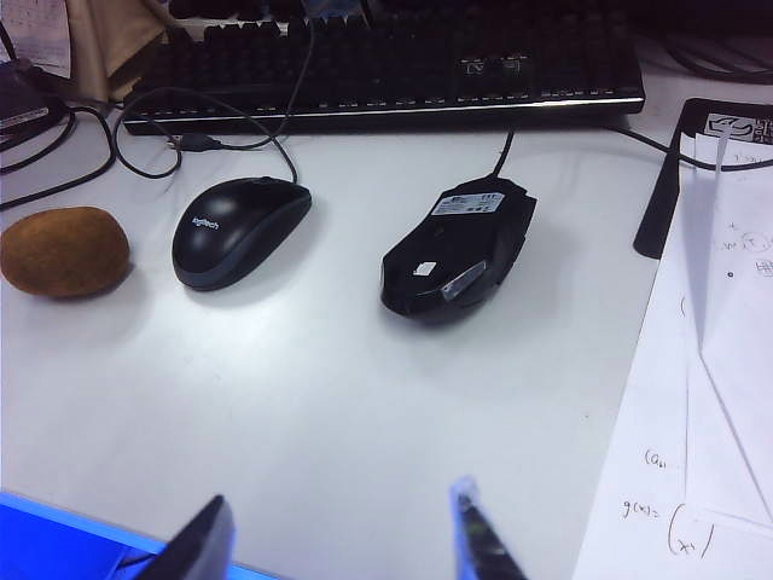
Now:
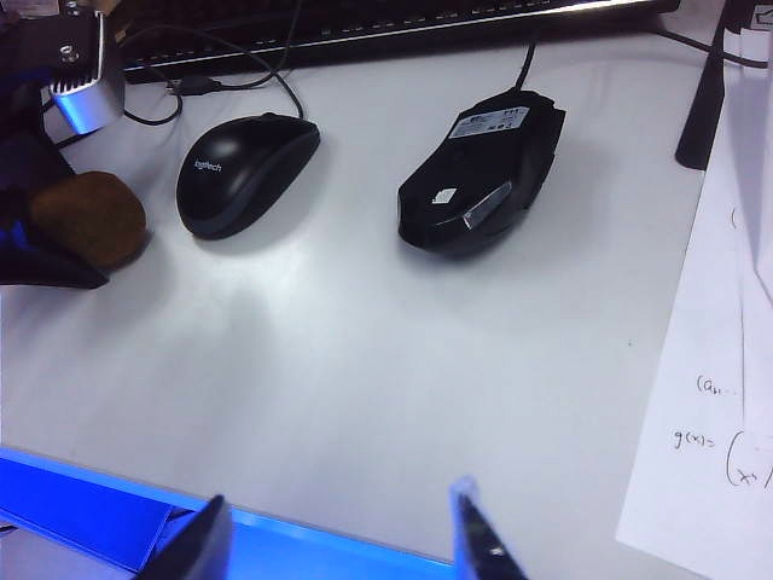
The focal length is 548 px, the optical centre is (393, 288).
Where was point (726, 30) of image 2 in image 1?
[683, 134]
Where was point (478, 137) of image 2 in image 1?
[458, 216]
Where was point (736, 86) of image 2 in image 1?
[689, 185]
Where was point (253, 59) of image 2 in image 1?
[253, 124]
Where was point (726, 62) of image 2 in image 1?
[682, 162]
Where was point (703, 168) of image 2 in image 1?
[658, 257]
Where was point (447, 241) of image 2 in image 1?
[426, 310]
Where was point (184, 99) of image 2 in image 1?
[183, 155]
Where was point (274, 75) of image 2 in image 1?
[272, 140]
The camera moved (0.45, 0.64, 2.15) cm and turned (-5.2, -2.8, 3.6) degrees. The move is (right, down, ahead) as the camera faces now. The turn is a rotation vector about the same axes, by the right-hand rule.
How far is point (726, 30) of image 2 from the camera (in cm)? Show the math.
In image 1: (683, 134)
Lens distortion: small
Corrected for the turn = (683, 134) rotated by (5.2, 2.8, -3.6) degrees = (716, 53)
Disparity in y = 53 − 30 = 23 px
Pixels from centre = 53 − 288 = -235 px
Depth = (focal length × move down − pixels from centre × move ahead) ÷ disparity = (548 × 0.64 − (-235) × 2.15) ÷ 23 = (350.72 − (-505.25)) ÷ 23 = 855.97 ÷ 23 = 37.2 cm
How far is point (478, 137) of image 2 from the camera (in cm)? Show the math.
In image 1: (458, 216)
Lens distortion: small
Corrected for the turn = (458, 216) rotated by (5.2, 2.8, -3.6) degrees = (480, 159)
Disparity in y = 159 − 137 = 22 px
Pixels from centre = 159 − 288 = -129 px
Depth = (focal length × move down − pixels from centre × move ahead) ÷ disparity = (548 × 0.64 − (-129) × 2.15) ÷ 22 = (350.72 − (-277.35)) ÷ 22 = 628.07 ÷ 22 = 28.5 cm
